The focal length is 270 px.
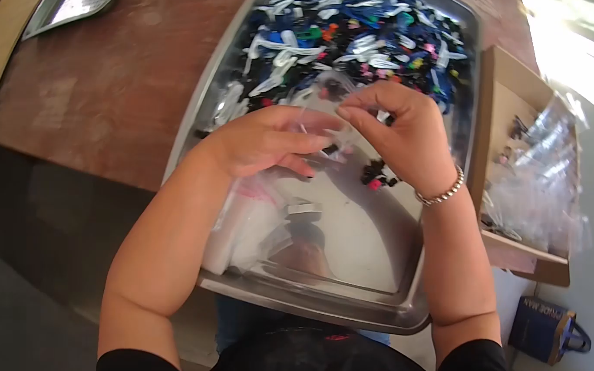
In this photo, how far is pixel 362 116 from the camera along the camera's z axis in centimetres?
22.5

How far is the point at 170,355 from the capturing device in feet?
0.641

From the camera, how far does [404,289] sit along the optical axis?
0.344m

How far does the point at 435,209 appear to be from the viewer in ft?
0.779

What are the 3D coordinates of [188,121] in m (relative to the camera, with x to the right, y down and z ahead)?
(-0.136, -0.080, 0.305)

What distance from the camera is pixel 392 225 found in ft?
1.284

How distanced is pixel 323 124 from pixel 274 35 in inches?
6.64

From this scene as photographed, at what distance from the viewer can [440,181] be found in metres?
0.207

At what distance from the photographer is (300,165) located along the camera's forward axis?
0.316 m

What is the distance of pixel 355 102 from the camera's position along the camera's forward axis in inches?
8.91

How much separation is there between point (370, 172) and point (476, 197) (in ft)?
0.484

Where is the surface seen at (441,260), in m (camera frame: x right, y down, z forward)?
(0.152, 0.078, 0.245)

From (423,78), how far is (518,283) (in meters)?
1.202

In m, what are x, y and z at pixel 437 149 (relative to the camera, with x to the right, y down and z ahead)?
(0.117, -0.032, 0.201)

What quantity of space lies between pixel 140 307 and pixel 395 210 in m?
0.365

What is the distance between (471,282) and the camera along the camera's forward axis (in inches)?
9.07
